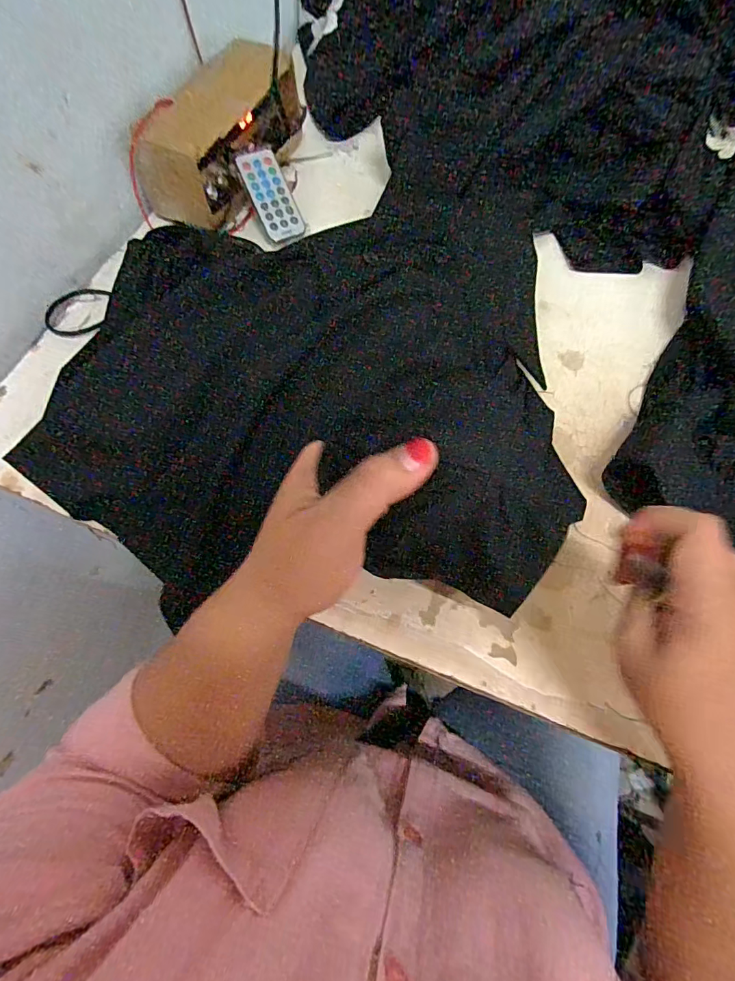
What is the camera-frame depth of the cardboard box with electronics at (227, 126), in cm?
46.3
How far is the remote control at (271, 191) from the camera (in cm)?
45.8
